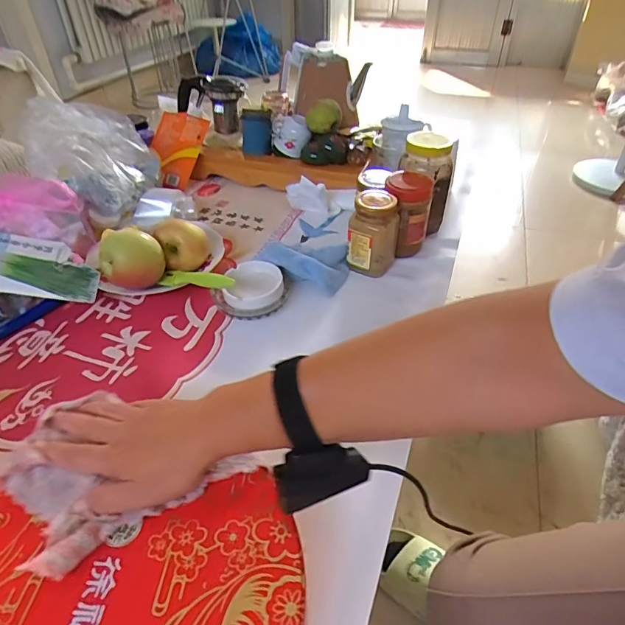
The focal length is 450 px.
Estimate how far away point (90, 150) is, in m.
0.685
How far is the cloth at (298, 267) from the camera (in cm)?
67.7
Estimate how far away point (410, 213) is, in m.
0.671
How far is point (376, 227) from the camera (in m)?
0.632
